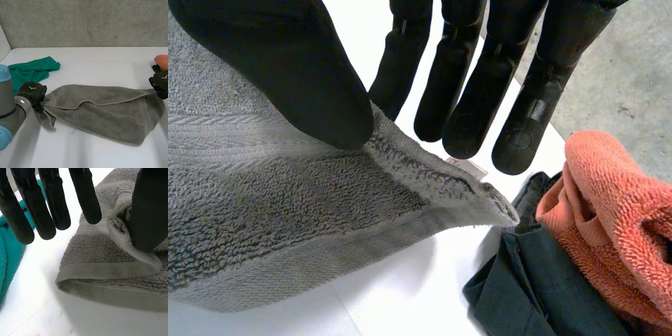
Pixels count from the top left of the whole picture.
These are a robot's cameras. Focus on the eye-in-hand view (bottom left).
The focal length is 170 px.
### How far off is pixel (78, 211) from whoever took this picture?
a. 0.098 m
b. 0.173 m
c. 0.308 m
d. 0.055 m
c.

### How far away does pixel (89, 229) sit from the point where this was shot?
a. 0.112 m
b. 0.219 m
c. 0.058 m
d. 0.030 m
b.

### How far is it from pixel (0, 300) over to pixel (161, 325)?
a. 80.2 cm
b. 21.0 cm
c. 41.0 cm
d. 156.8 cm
b.

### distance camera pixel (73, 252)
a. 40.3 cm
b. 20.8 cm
b.

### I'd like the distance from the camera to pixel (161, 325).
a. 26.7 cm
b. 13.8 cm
b.

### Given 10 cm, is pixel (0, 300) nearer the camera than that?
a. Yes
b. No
b.

